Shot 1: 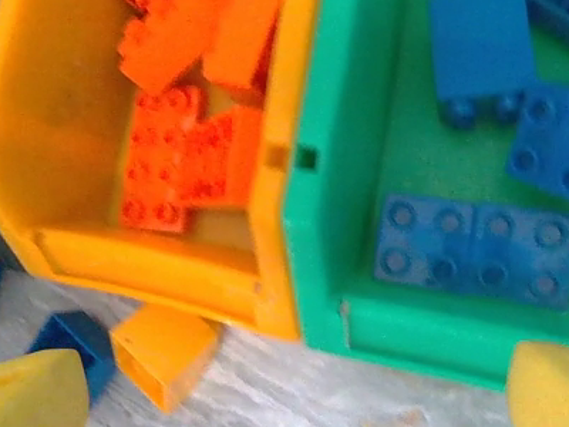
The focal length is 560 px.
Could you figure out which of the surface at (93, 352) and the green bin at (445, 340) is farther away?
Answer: The surface at (93, 352).
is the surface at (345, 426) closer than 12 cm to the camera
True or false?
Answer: False.
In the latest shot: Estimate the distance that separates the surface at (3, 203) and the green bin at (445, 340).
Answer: 15.8 cm.
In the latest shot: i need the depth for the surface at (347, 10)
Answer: 14.8 cm.
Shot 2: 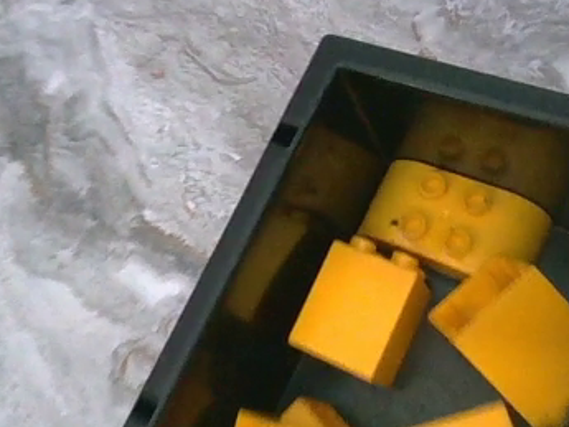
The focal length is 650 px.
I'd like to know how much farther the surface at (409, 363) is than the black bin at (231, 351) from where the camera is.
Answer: 3.4 cm.
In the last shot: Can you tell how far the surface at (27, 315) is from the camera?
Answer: 30.5 cm.
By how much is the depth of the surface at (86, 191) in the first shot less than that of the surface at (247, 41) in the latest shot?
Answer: 7.1 cm.
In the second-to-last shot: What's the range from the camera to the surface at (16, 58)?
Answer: 19.4 cm.
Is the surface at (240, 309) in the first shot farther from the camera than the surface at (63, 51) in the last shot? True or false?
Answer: False.
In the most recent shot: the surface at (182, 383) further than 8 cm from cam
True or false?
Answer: True.
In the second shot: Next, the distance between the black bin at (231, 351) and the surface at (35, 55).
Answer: 24.4 cm.
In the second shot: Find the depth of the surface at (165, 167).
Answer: 30.4 cm.
